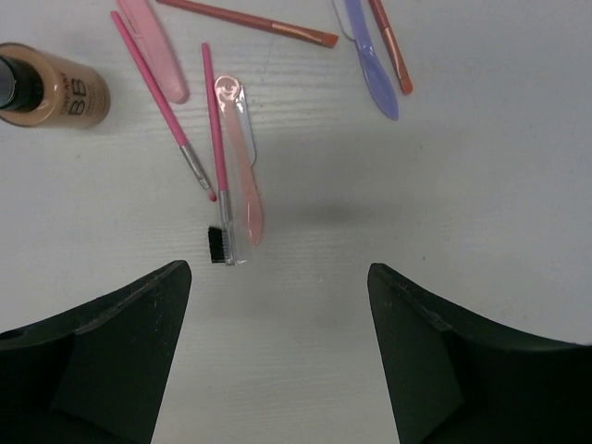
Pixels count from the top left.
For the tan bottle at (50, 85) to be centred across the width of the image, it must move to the right.
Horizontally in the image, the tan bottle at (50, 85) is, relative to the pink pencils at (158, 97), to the left.
